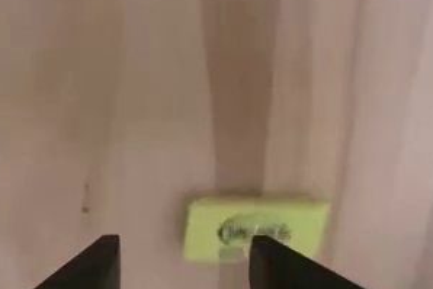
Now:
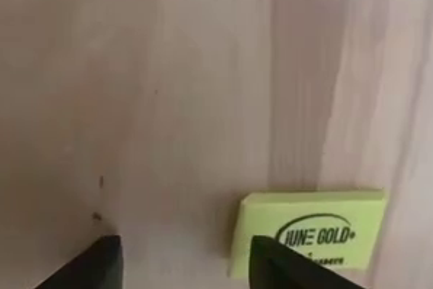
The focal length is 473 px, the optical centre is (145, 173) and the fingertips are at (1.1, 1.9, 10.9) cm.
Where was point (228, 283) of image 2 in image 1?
[184, 264]
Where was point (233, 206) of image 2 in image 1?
[186, 204]
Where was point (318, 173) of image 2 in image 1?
[262, 181]
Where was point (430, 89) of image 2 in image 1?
[364, 120]
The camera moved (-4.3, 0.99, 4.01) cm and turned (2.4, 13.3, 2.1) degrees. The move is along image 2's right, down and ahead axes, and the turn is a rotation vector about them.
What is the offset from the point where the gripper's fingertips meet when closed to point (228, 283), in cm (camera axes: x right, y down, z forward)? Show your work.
Same point in image 1: (184, 264)
Lens distortion: small
With the camera's turn undone = (184, 264) rotated by (-2.4, -13.3, -2.1) degrees = (77, 286)
Disparity in x = 77 - 228 = -151 px
Pixels from centre = 77 - 145 = -68 px
Depth = (focal length × move right - pixels from centre × move ahead) / disparity = (473 × (-4.3) - (-68) × 4.01) / (-151) = (-2033.9 - (-272.68)) / (-151) = -1761.22 / (-151) = 11.7 cm
Right of the camera = (x - centre x) × depth / focal length = (228 - 145) × 11.7 / 473 = 2.1 cm
Down from the camera = (y - centre y) × depth / focal length = (283 - 173) × 11.7 / 473 = 2.7 cm
From the fingertips = (right, down, depth) - fingertips = (2.1, 2.7, 11.7) - (1.1, 1.9, 10.9) = (1.0, 0.8, 0.8) cm
Would the fingertips close on that exact spot? maybe
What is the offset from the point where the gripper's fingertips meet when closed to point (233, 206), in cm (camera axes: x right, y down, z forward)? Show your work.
Same point in image 1: (186, 204)
Lens distortion: small
With the camera's turn undone = (186, 204) rotated by (-2.4, -13.3, -2.1) degrees = (77, 225)
Disparity in x = 77 - 233 = -156 px
Pixels from centre = 77 - 145 = -68 px
Depth = (focal length × move right - pixels from centre × move ahead) / disparity = (473 × (-4.3) - (-68) × 4.01) / (-156) = (-2033.9 - (-272.68)) / (-156) = -1761.22 / (-156) = 11.3 cm
Right of the camera = (x - centre x) × depth / focal length = (233 - 145) × 11.3 / 473 = 2.1 cm
Down from the camera = (y - centre y) × depth / focal length = (206 - 173) × 11.3 / 473 = 0.8 cm
From the fingertips = (right, down, depth) - fingertips = (2.1, 0.8, 11.3) - (1.1, 1.9, 10.9) = (1.0, -1.1, 0.4) cm
Would the fingertips close on that exact spot? maybe
